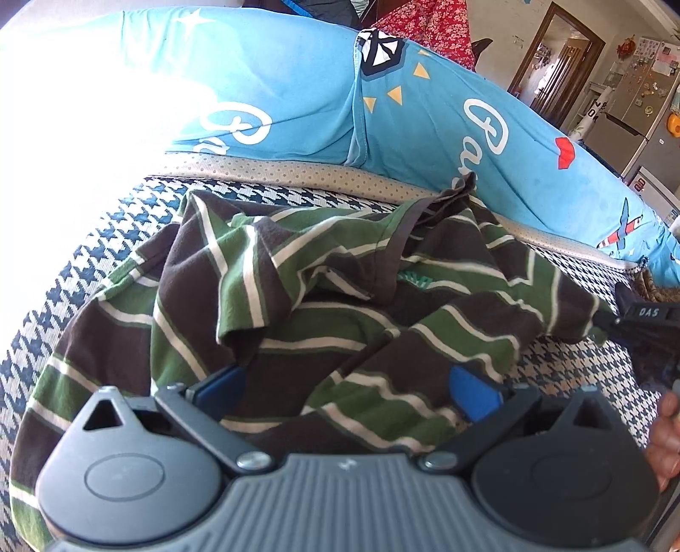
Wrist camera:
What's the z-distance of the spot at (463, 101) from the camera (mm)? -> Roughly 311 mm
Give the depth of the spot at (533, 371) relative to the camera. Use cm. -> Roughly 25.8 cm
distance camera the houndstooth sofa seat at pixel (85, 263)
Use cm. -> Roughly 18.0 cm
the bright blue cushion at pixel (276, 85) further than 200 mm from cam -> Yes
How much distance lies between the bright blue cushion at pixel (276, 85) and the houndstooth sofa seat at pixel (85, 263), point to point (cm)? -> Roughly 24.5 cm
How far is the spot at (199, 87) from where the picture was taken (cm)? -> Roughly 24.8 cm
